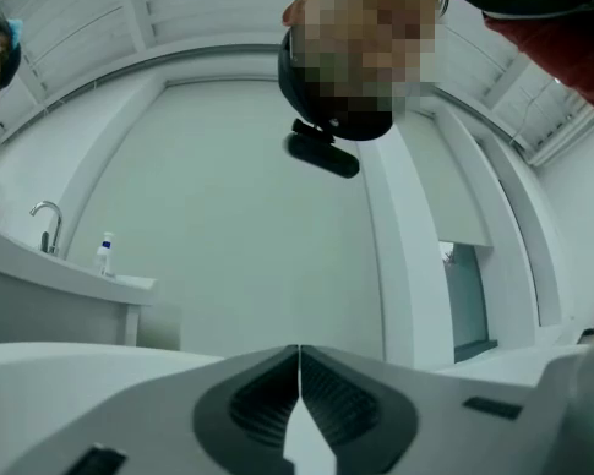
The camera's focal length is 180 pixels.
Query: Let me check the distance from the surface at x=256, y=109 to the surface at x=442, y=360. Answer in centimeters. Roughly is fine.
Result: Roughly 167 cm.
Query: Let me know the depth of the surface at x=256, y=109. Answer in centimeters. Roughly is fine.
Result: Roughly 113 cm.
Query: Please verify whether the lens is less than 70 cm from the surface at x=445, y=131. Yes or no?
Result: No.
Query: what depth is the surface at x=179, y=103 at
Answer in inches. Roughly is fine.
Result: Roughly 43 in.
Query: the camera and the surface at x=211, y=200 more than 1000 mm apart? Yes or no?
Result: No.
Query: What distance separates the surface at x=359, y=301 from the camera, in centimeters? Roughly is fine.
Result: Roughly 71 cm.
